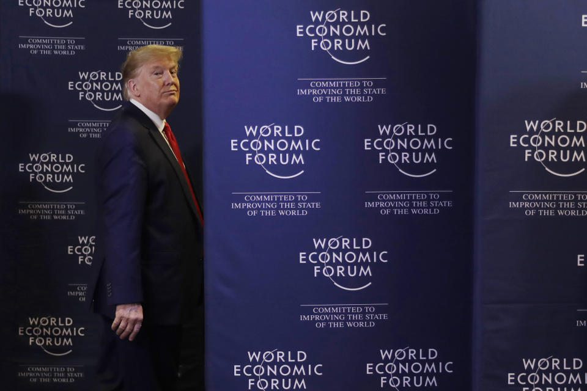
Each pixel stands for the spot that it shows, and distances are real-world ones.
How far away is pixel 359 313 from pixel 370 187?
43cm

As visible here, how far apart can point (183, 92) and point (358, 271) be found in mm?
2633

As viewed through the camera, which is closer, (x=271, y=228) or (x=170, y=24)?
(x=271, y=228)

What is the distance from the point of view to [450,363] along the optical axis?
13.9ft

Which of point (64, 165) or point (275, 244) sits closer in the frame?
point (275, 244)

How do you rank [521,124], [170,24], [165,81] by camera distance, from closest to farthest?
[521,124] < [165,81] < [170,24]

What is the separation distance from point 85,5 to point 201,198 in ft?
4.14

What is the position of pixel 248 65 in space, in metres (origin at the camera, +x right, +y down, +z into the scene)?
(-0.15, -0.43, 4.04)

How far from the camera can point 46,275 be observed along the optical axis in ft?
21.6

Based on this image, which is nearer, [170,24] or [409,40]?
[409,40]

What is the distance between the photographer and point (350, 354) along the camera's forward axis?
13.8 ft

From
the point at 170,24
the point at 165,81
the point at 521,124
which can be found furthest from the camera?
the point at 170,24

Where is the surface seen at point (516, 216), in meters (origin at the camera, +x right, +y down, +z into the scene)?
(0.72, 0.07, 3.97)

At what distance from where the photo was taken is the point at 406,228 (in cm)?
418

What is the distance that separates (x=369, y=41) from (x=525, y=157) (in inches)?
25.4

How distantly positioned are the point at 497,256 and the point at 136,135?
1.59 meters

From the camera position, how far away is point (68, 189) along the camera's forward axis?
21.5ft

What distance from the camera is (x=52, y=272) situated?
260 inches

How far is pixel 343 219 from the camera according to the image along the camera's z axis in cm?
414

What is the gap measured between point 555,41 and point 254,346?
4.63 feet

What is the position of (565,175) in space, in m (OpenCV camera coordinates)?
(0.88, -0.06, 3.98)

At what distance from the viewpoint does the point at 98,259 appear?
4941 mm

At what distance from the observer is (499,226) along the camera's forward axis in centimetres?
397
